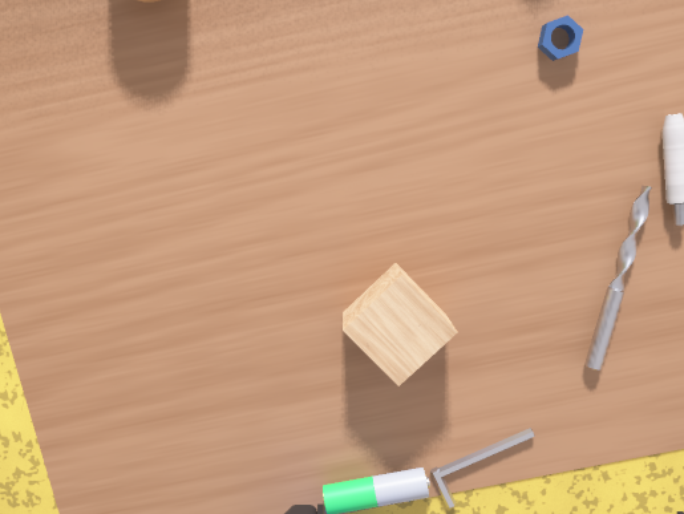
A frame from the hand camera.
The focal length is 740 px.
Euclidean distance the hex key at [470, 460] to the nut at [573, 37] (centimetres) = 20
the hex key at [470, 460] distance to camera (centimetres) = 36
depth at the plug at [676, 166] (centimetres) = 33
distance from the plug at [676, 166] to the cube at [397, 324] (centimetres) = 14
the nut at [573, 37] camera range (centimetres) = 33
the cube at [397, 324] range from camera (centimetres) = 31
